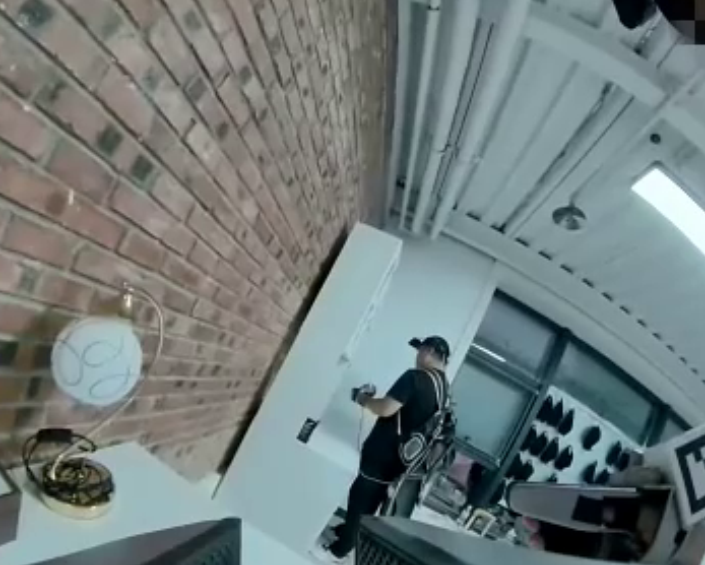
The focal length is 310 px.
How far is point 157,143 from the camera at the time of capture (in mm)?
458

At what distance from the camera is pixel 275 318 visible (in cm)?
130.0

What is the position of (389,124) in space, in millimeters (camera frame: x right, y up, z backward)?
(218, 885, -1748)

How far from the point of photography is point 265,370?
4.783 feet

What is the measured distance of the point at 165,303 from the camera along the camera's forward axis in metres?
0.61

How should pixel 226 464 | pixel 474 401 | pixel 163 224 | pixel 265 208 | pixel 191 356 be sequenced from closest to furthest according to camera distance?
pixel 163 224
pixel 191 356
pixel 265 208
pixel 226 464
pixel 474 401

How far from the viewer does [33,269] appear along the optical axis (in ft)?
0.99

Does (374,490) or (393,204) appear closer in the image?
(374,490)

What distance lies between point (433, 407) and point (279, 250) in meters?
1.27

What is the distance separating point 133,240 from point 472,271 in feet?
9.24

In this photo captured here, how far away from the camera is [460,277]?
2.85 meters

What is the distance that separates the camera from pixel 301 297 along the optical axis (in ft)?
5.08

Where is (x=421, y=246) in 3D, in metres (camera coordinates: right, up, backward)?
(0.632, 0.334, -2.923)

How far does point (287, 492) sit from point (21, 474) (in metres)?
1.28

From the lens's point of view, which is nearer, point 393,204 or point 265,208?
point 265,208

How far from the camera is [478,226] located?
2874 millimetres

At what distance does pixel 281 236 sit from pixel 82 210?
71.8 cm

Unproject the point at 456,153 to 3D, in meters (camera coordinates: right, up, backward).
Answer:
(0.598, 0.753, -1.804)

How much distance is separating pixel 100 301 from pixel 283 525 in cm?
146.3

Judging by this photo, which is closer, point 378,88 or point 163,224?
point 163,224

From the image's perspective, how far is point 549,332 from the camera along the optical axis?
296.8 centimetres

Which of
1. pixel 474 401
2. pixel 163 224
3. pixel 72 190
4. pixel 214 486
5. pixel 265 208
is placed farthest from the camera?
pixel 474 401

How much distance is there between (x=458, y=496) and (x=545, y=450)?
0.99 meters
